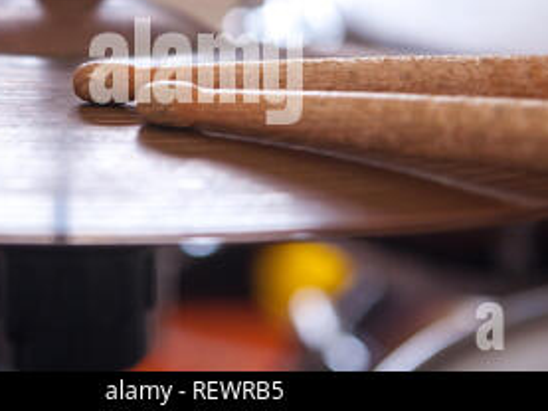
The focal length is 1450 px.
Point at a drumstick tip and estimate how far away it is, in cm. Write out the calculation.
Pixel: (167, 103)
Edges: (137, 105), (196, 97)
Span in the image = √((196 − 137)² + (105 − 97)²) = 60 px
Physical span ≈ 1.3 cm
Distance = focal length × physical span ÷ span in the image = 1450 × 1.3 ÷ 60 = 31.4 cm
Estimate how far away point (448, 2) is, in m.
0.452
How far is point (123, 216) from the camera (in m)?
0.286
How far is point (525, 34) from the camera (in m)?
0.442
